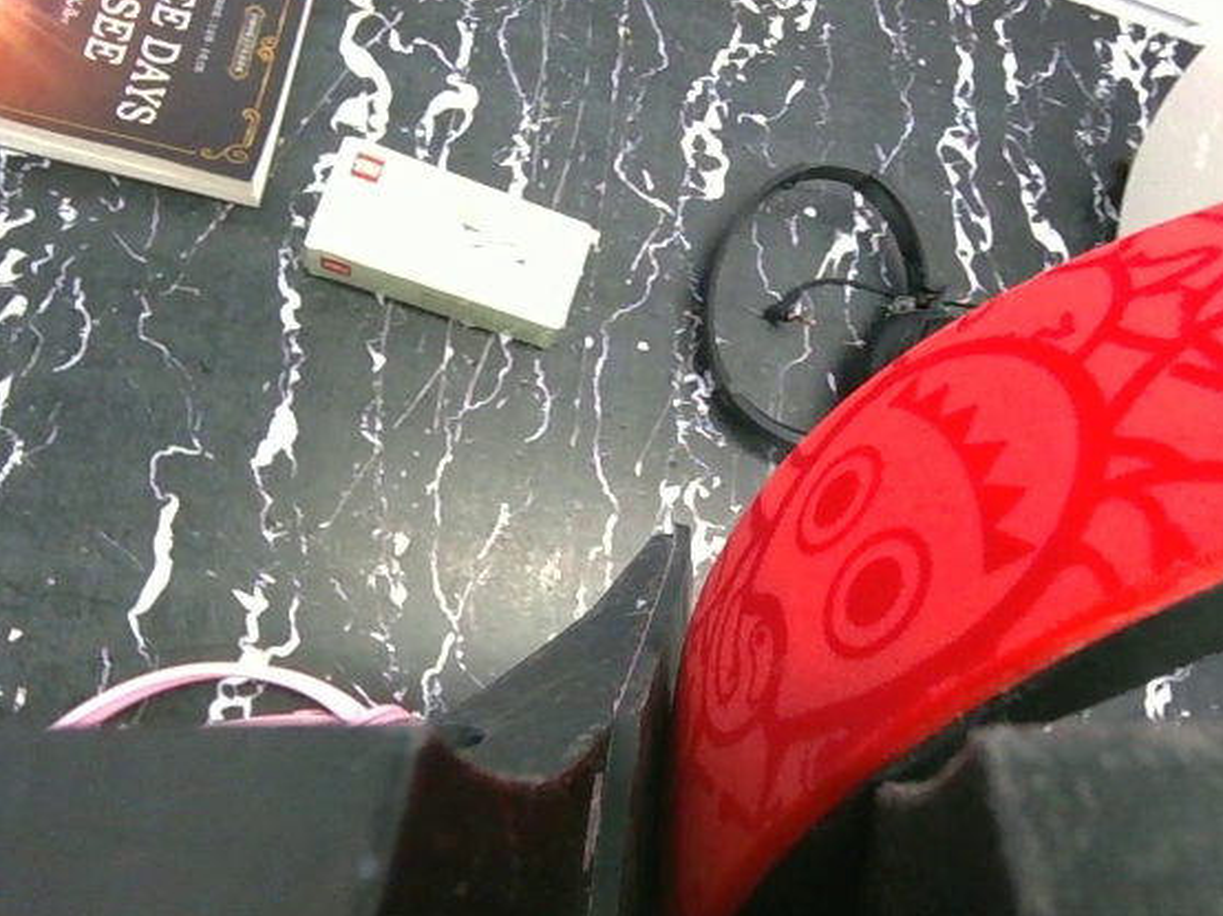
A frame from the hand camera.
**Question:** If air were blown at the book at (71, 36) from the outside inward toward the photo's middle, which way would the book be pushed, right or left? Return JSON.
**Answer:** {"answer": "right"}

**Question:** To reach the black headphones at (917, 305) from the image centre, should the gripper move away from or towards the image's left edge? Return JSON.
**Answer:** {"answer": "away from"}

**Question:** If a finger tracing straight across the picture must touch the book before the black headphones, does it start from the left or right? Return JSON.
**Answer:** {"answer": "left"}

